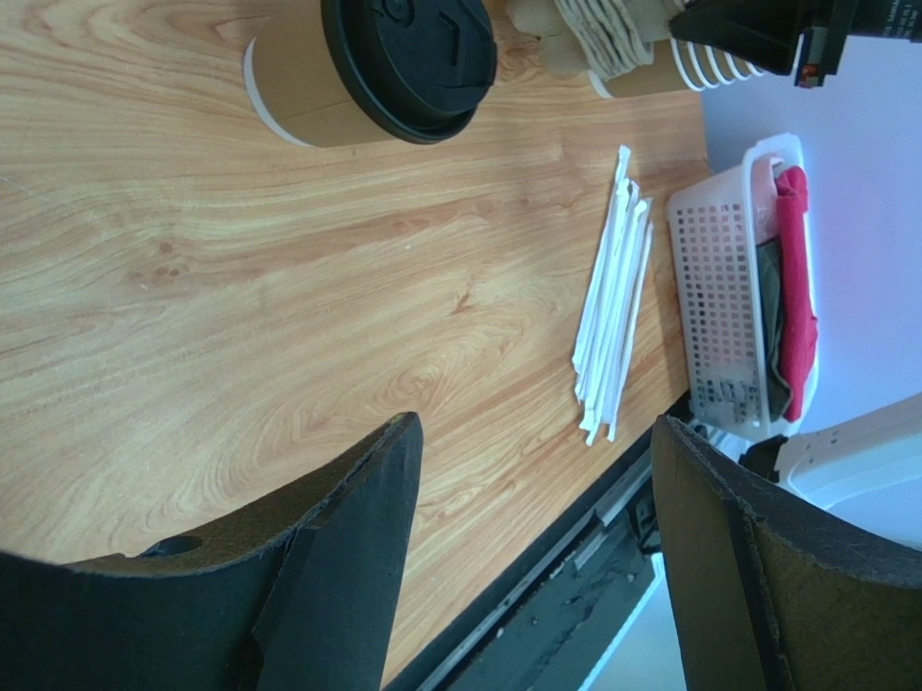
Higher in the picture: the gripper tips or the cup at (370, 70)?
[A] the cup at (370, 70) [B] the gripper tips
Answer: [A] the cup at (370, 70)
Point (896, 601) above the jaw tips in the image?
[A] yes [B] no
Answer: [B] no
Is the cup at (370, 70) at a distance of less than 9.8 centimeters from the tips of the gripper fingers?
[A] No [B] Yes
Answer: [A] No
